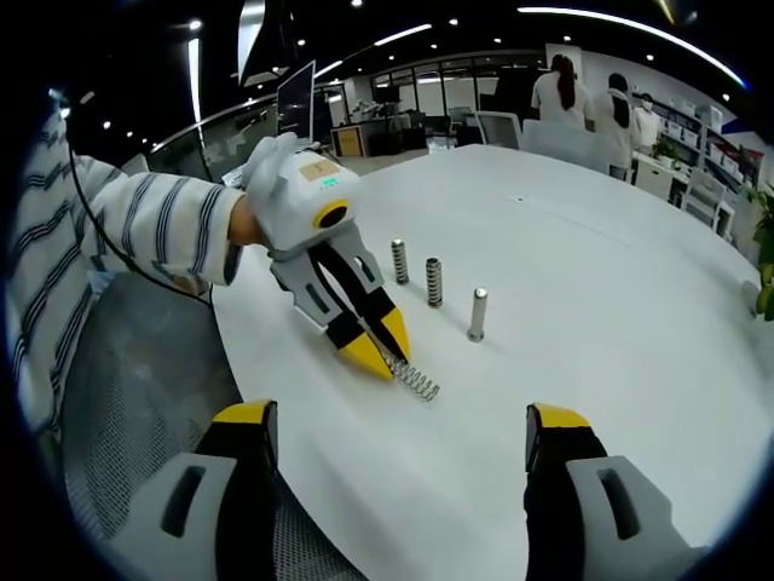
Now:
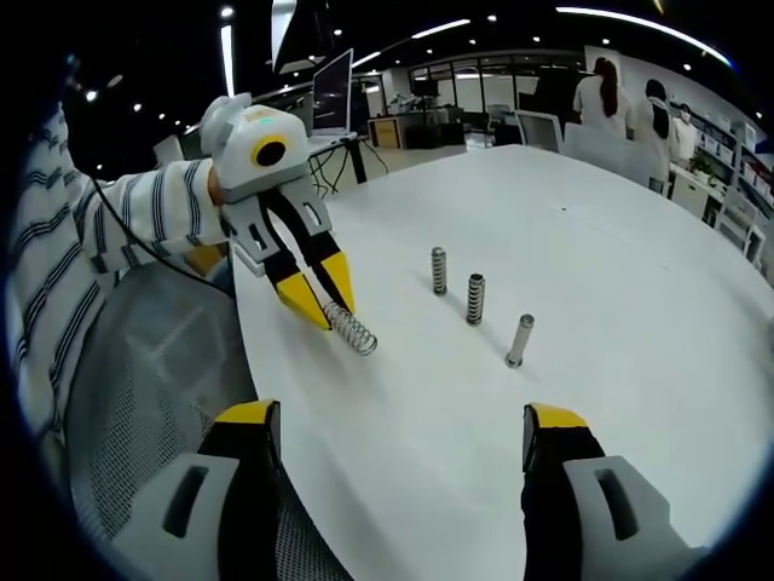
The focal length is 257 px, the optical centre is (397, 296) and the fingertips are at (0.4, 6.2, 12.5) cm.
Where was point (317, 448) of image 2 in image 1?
[311, 449]
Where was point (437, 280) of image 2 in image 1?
[398, 270]
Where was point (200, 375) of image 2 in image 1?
[185, 378]
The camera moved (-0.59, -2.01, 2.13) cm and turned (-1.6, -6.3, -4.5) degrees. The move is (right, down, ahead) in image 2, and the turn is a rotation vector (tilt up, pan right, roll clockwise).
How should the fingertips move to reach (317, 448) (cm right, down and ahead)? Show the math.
Match in image 1: (311, 449)
Lens distortion: too large to triangulate
Estimated depth ≈ 18.1 cm
Right of the camera ≈ -6.7 cm
Down from the camera ≈ 12.8 cm
From the fingertips = (right, down, depth) - fingertips = (-6.7, 12.8, 18.1) - (0.4, 6.2, 12.5) = (-7.1, 6.6, 5.6) cm
If I closed now, would that point be between the fingertips? no
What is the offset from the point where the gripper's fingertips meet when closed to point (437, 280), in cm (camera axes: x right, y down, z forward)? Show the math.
Match in image 1: (398, 270)
Lens distortion: small
Without the rotation = (398, 270) rotated by (1.6, 6.3, 4.5) degrees = (429, 264)
Parallax in y = 264 - 280 = -16 px
Pixels from centre = 264 - 296 = -32 px
Depth = (focal length * move down - pixels from centre * move ahead) / parallax = (257 * (-2.01) - (-32) * 2.13) / (-16) = (-516.57 - (-68.16)) / (-16) = -448.41 / (-16) = 28.0 cm
Right of the camera = (x - centre x) * depth / focal length = (437 - 397) * 28.0 / 257 = 4.4 cm
Down from the camera = (y - centre y) * depth / focal length = (280 - 296) * 28.0 / 257 = -1.7 cm
From the fingertips = (right, down, depth) - fingertips = (4.4, -1.7, 28.0) - (0.4, 6.2, 12.5) = (4.0, -7.9, 15.5) cm
If I closed now, would that point be between the fingertips? no
